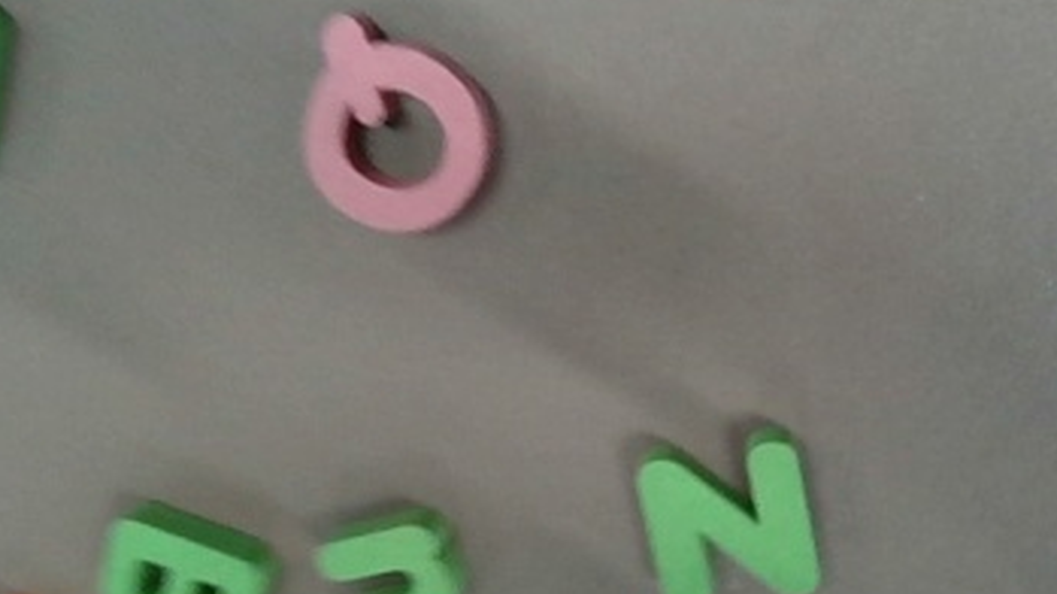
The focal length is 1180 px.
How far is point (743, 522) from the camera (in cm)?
21.8
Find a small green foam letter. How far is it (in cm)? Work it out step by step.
Pixel: (692, 510)
Edge pixels: (648, 536), (806, 508)
Apparent size = √((806 − 648)² + (536 − 508)²) = 160 px
Actual size ≈ 3.0 cm
Distance from the camera = focal length × actual size ÷ apparent size = 1180 × 3.0 ÷ 160 = 22.1 cm
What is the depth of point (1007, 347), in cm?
21.0
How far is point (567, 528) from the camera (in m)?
0.23
